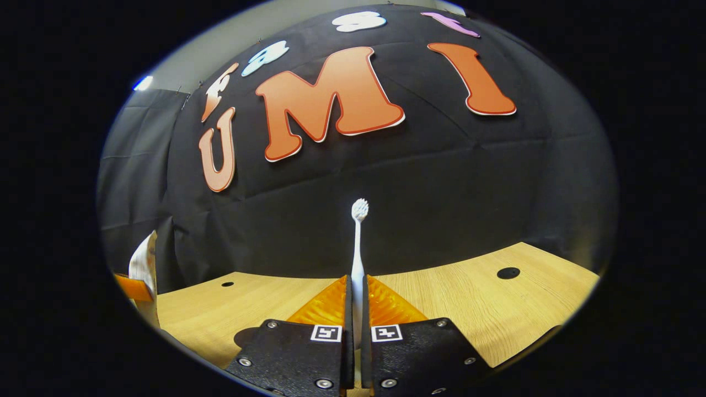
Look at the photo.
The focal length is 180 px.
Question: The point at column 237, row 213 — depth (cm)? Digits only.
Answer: 48.5

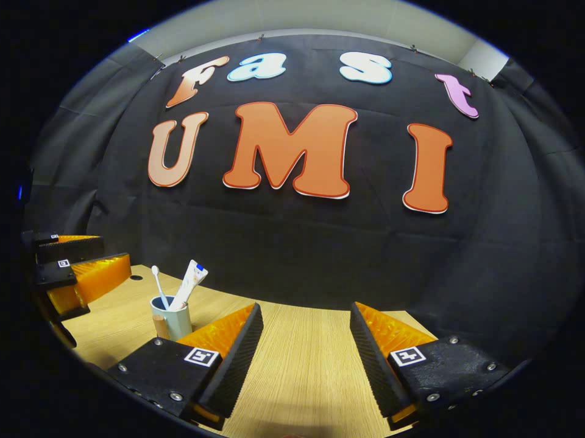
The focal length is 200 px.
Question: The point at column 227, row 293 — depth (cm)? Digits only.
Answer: 59.6

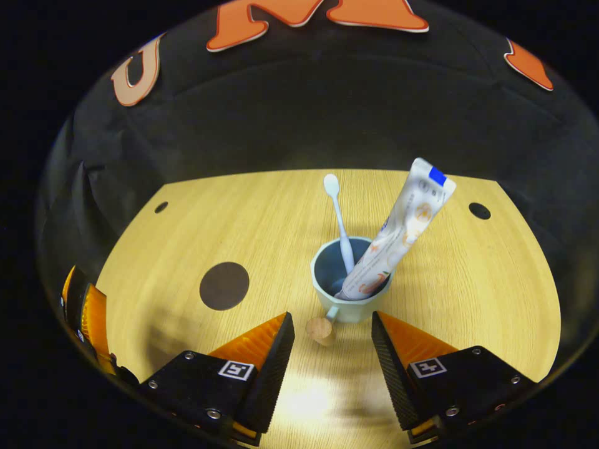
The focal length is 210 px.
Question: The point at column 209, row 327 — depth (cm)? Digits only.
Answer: 24.4

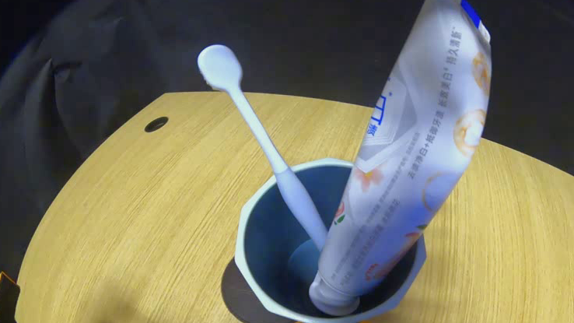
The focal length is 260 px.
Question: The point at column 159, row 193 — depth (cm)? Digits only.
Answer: 29.4

